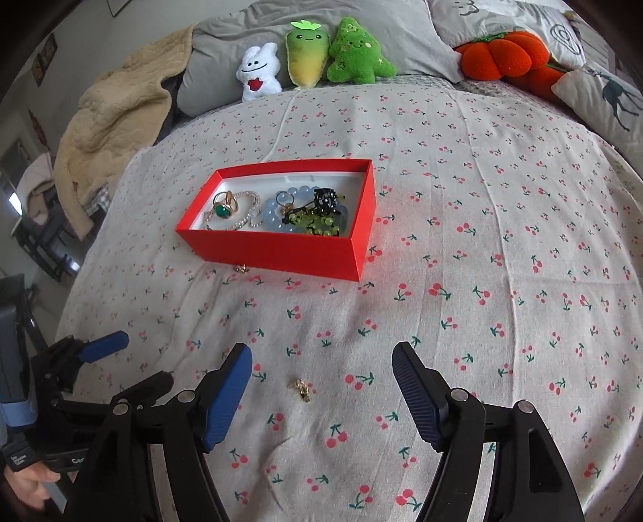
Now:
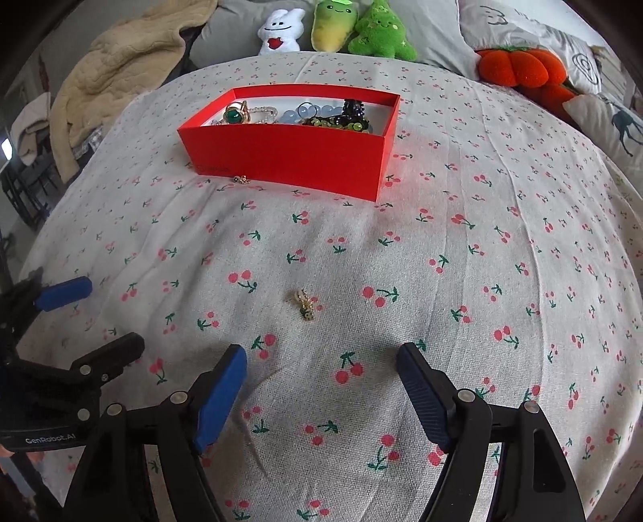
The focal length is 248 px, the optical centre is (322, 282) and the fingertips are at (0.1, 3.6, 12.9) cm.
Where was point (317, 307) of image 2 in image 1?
[312, 391]
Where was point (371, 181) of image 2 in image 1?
[351, 269]
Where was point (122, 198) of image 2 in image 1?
[142, 286]
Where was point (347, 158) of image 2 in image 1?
[324, 255]
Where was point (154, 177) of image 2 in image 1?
[167, 266]
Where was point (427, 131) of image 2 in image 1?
[408, 181]
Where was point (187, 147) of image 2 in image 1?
[188, 242]
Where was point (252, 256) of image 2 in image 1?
[260, 351]
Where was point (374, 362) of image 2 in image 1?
[355, 432]
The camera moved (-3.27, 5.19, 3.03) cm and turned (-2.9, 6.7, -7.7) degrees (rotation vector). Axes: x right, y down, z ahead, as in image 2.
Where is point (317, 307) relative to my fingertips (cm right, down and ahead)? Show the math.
In image 1: (312, 391)
Lens distortion: too large to triangulate
Depth ≈ 12.9 cm
Right of the camera = (x − centre x) × depth ÷ focal length = (317 − 322) × 12.9 ÷ 248 = -0.3 cm
Down from the camera = (y − centre y) × depth ÷ focal length = (307 − 282) × 12.9 ÷ 248 = 1.3 cm
From the fingertips = (right, down, depth) − fingertips = (-0.3, 1.3, 12.9) − (0.1, 3.6, 12.9) = (-0.4, -2.3, 0.0) cm
Between the fingers? no
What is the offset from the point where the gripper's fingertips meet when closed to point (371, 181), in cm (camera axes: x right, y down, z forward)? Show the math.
In image 1: (351, 269)
Lens distortion: too large to triangulate
Depth ≈ 15.8 cm
Right of the camera ≈ 3.3 cm
Down from the camera ≈ -7.0 cm
From the fingertips = (right, down, depth) − fingertips = (3.3, -7.0, 15.8) − (0.1, 3.6, 12.9) = (3.2, -10.6, 2.9) cm
Between the fingers? no
